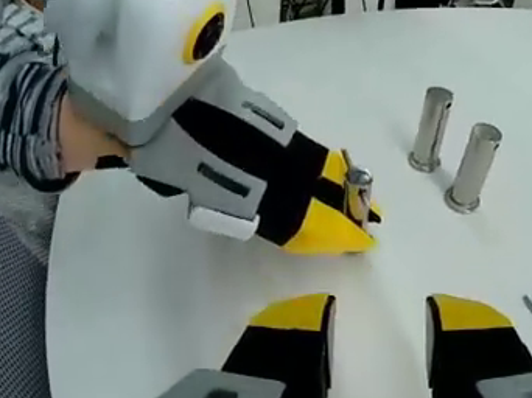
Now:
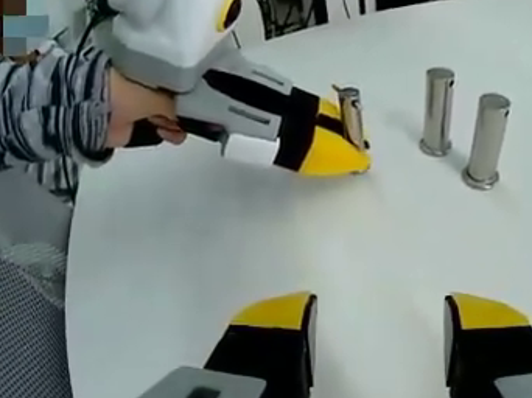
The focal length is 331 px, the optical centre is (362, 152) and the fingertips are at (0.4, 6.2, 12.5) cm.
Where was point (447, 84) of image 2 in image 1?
[444, 106]
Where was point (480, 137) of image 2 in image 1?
[468, 163]
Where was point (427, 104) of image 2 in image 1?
[422, 121]
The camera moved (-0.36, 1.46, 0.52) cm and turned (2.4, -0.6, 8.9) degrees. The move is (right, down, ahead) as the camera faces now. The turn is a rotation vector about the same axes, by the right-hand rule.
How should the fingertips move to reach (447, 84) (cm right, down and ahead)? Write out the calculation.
Same point in image 1: (444, 106)
Lens distortion: small
Without the rotation = (444, 106) rotated by (-2.4, 0.6, -8.9) degrees = (440, 108)
Disparity in y = 108 - 84 = 24 px
Pixels from centre = 108 - 152 = -44 px
Depth = (focal length * move down - pixels from centre * move ahead) / disparity = (331 * 1.46 - (-44) * 0.52) / 24 = (483.26 - (-22.88)) / 24 = 506.14 / 24 = 21.1 cm
Right of the camera: about 5.6 cm
Down from the camera: about -4.5 cm
Offset = (right, down, depth) - fingertips = (5.6, -4.5, 21.1) - (0.4, 6.2, 12.5) = (5.2, -10.7, 8.6) cm
Between the fingers? no
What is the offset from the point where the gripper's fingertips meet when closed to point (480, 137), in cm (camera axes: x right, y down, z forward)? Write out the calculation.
Same point in image 1: (468, 163)
Lens distortion: small
Without the rotation = (468, 163) rotated by (-2.4, 0.6, -8.9) degrees = (473, 160)
Disparity in y = 160 - 137 = 23 px
Pixels from centre = 160 - 152 = 8 px
Depth = (focal length * move down - pixels from centre * move ahead) / disparity = (331 * 1.46 - 8 * 0.52) / 23 = (483.26 - 4.16) / 23 = 479.1 / 23 = 20.8 cm
Right of the camera: about 7.8 cm
Down from the camera: about -1.0 cm
Offset = (right, down, depth) - fingertips = (7.8, -1.0, 20.8) - (0.4, 6.2, 12.5) = (7.4, -7.2, 8.3) cm
Between the fingers? no
